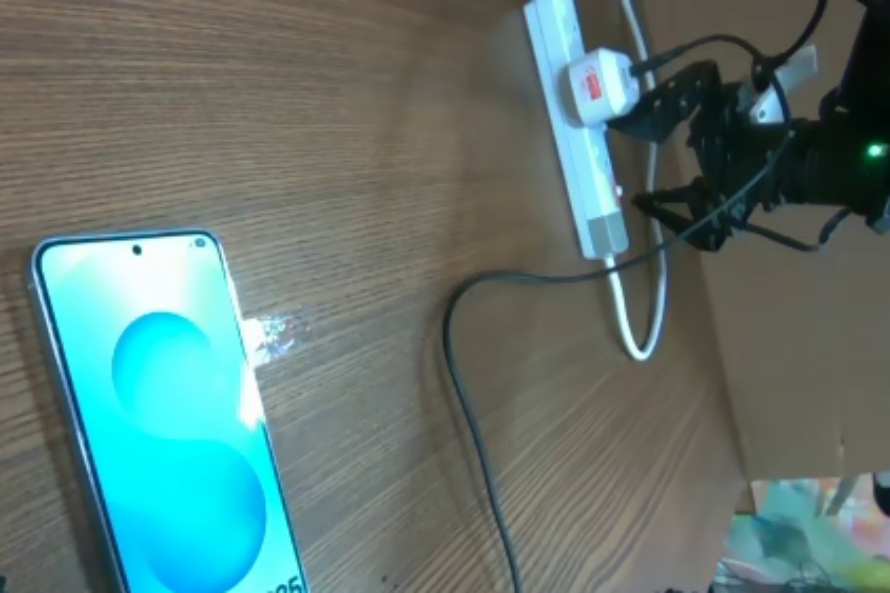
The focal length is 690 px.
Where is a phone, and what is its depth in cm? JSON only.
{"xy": [138, 302], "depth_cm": 21.6}
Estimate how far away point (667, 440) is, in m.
0.639
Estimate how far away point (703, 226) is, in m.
0.544
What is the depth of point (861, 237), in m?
0.734
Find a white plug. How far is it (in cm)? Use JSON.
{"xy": [602, 83], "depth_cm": 49.2}
